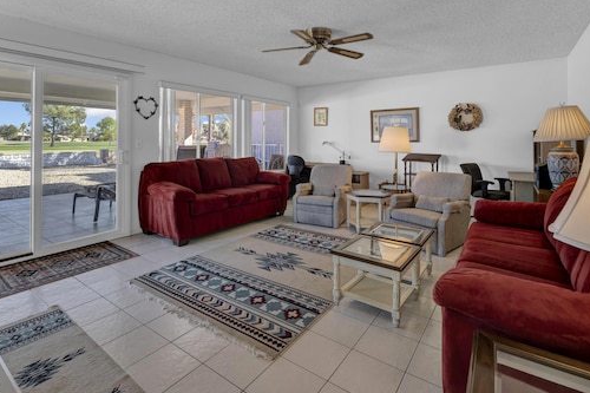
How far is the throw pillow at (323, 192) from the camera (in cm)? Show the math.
Edge pixels: (312, 190), (335, 192)
Physical size: about 34.9 cm
Apparent size = sqrt((335 - 312)^2 + (192 - 190)^2) = 23 px
Focal length: about 310 px
Depth = focal length * physical size / apparent size = 310 * 34.9 / 23 = 470.4 cm
